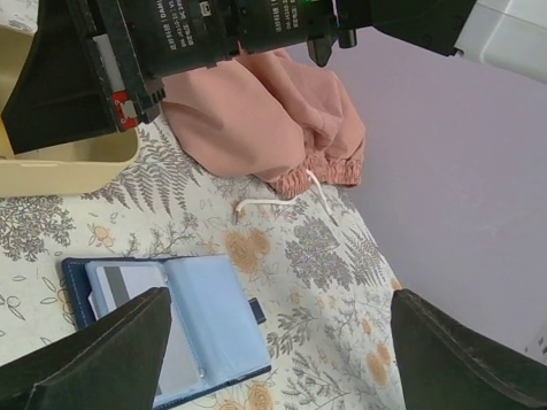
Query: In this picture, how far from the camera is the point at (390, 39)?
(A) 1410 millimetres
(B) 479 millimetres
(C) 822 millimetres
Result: C
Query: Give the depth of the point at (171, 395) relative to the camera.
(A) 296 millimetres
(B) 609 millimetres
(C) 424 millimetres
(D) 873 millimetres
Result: A
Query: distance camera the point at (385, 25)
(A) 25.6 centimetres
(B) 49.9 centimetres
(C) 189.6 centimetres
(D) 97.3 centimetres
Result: A
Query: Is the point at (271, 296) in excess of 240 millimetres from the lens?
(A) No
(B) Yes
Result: B
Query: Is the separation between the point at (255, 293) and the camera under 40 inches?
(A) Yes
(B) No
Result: A
